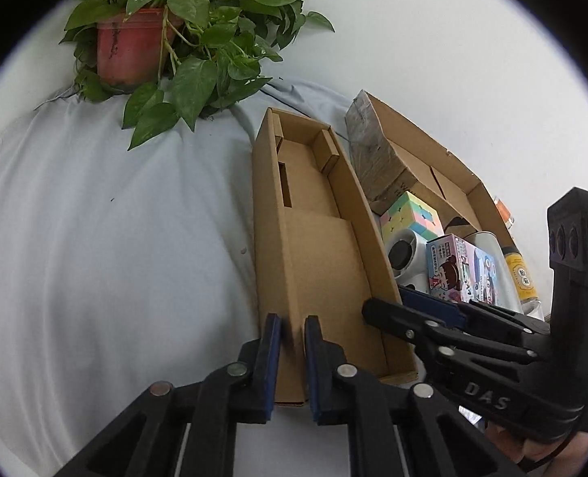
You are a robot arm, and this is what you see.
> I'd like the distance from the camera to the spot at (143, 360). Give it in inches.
4.6 inches.
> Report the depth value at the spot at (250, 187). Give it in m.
0.237 meters.
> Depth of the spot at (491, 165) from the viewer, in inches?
24.7 inches.
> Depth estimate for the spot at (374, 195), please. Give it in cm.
29.1 centimeters.
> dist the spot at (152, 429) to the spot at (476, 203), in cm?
65.5 centimeters.
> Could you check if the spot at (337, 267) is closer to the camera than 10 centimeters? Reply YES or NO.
NO.
